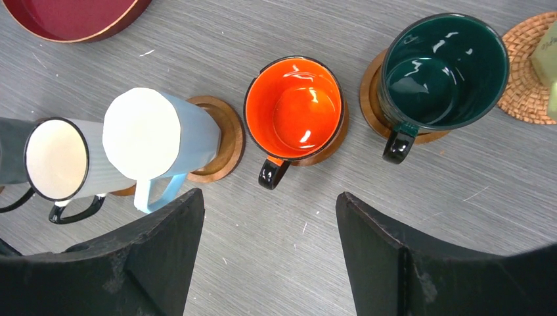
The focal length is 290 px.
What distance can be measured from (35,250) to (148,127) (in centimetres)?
36.3

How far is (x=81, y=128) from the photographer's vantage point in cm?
29.1

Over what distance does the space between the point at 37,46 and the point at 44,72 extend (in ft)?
0.140

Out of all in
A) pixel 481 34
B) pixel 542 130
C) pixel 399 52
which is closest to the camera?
pixel 481 34

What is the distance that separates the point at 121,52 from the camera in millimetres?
396

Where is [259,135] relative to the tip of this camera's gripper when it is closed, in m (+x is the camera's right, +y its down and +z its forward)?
(-0.011, -0.042, 0.120)

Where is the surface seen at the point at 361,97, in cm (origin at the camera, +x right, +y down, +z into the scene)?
(9.5, -7.0, 31.0)

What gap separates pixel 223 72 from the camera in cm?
35.9

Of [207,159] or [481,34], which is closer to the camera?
[481,34]

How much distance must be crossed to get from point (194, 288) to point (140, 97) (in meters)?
0.260

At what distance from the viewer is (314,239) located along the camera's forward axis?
0.338 meters

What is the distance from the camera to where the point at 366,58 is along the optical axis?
1.039 ft

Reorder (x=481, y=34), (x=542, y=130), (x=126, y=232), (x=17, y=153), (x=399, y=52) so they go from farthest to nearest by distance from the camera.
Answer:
(x=17, y=153) → (x=542, y=130) → (x=399, y=52) → (x=481, y=34) → (x=126, y=232)

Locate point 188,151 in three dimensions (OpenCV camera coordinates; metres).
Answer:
(-0.079, -0.009, 0.260)

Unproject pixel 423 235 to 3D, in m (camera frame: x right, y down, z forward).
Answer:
(0.045, 0.022, 0.086)

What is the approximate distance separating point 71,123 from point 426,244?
33.7 cm

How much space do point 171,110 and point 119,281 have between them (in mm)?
197

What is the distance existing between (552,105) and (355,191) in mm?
183

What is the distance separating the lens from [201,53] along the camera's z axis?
0.366 metres

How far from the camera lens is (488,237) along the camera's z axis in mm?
293

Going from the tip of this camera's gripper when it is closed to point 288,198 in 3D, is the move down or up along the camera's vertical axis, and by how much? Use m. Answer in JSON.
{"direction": "down", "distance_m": 0.027}

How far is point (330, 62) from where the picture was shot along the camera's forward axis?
327 mm

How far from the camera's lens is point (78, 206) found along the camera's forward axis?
42.3 centimetres

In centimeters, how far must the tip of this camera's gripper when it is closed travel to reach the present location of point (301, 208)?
19.8

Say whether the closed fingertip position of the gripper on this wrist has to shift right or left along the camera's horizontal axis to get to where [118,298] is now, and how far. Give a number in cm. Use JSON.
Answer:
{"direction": "left", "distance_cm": 3.5}

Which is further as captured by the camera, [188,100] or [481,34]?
[188,100]

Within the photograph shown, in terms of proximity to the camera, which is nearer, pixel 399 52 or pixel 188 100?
pixel 399 52
